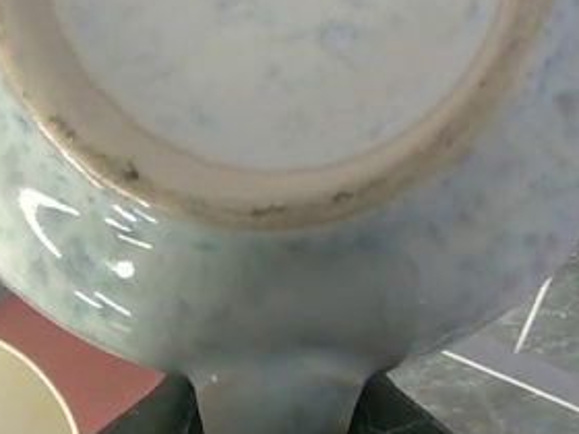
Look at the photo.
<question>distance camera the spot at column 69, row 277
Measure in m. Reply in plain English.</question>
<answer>The camera sees the spot at column 69, row 277 at a depth of 0.082 meters.</answer>
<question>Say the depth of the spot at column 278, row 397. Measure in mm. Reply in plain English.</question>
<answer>The distance from the camera to the spot at column 278, row 397 is 87 millimeters.</answer>
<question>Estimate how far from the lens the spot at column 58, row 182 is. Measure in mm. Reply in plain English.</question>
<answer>In camera coordinates, the spot at column 58, row 182 has a depth of 77 millimeters.</answer>
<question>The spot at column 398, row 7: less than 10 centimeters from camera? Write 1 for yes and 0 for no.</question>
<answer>1</answer>
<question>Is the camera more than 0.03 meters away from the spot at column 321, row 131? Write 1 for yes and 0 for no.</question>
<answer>1</answer>
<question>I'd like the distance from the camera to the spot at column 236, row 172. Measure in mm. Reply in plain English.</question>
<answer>The distance between the lens and the spot at column 236, row 172 is 75 millimeters.</answer>
